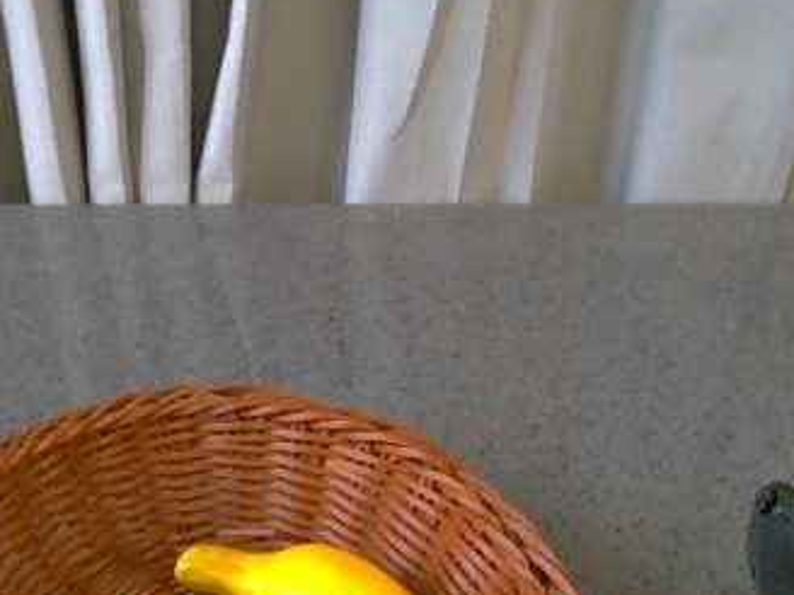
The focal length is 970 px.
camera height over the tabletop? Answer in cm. 31cm
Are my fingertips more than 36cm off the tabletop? no
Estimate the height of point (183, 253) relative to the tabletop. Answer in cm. 0cm
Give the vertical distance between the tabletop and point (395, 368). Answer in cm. 0cm
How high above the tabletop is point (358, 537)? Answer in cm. 3cm
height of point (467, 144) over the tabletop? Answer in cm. 5cm
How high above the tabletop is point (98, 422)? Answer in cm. 6cm
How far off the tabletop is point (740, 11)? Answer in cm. 14cm
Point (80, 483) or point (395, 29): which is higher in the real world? point (395, 29)
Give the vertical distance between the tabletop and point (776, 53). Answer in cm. 12cm
